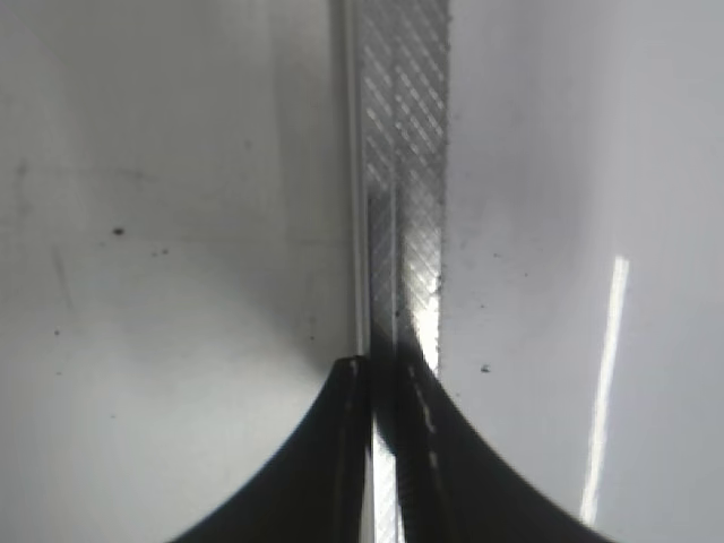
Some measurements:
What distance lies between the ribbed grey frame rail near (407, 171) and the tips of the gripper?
5.4 centimetres in a straight line.
